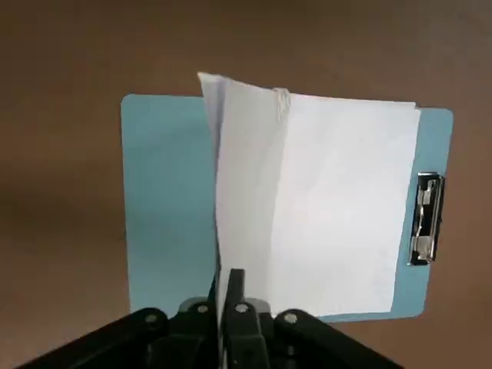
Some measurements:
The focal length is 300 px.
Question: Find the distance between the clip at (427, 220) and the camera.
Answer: 0.303 meters

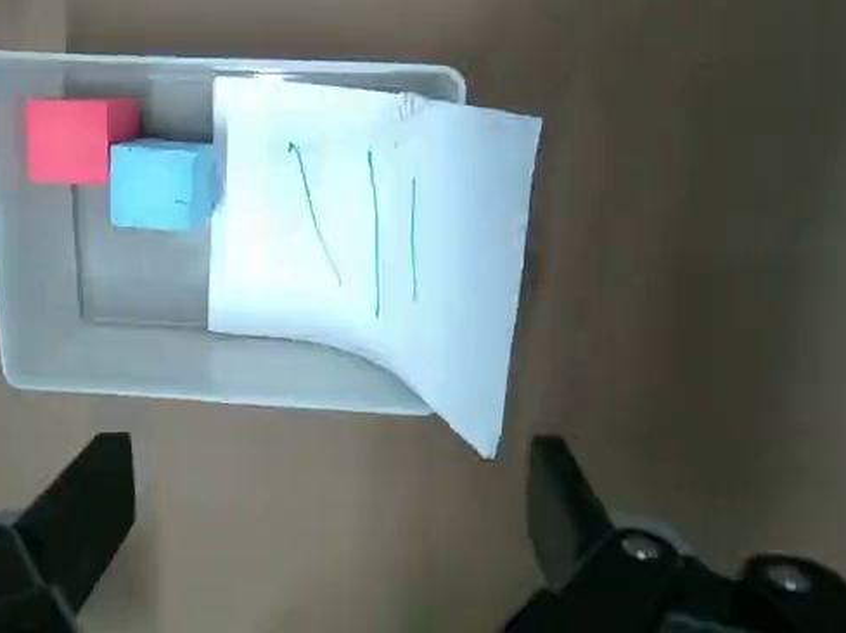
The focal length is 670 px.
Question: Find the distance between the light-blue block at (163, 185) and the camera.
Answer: 0.489 meters

